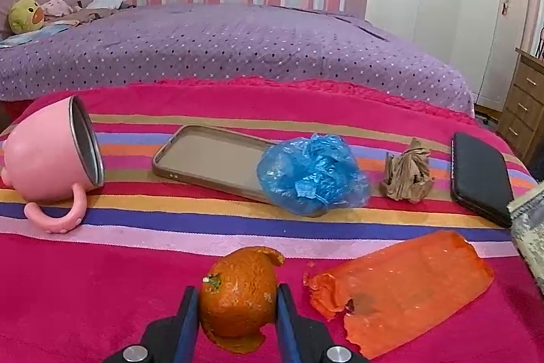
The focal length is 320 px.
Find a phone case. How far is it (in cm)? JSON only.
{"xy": [210, 160], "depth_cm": 26.4}
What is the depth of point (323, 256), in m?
0.198
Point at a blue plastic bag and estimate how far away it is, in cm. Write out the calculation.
Pixel: (310, 176)
Edge pixels: (302, 138), (321, 214)
Span in the image = √((321 - 302)² + (214 - 138)²) = 78 px
True span ≈ 5.1 cm
Depth = focal length × true span / span in the image = 320 × 5.1 / 78 = 20.9 cm
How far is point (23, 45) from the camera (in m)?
0.969
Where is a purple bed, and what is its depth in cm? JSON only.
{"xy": [210, 40], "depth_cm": 85.4}
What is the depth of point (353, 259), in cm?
19.4
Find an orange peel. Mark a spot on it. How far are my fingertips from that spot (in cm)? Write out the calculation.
Where the fingertips would meet: pixel (235, 300), depth ≈ 13.1 cm
Orange peel: pixel (239, 297), depth ≈ 10.8 cm
Forward = object depth - fingertip depth = 10.8 - 13.1 = -2.3 cm
Right of the fingertips ≈ 0.1 cm
Down from the fingertips ≈ -0.7 cm
Total distance = √(forward² + right² + down²) = √((-2.3)² + 0.1² + (-0.7)²) = 2.4 cm
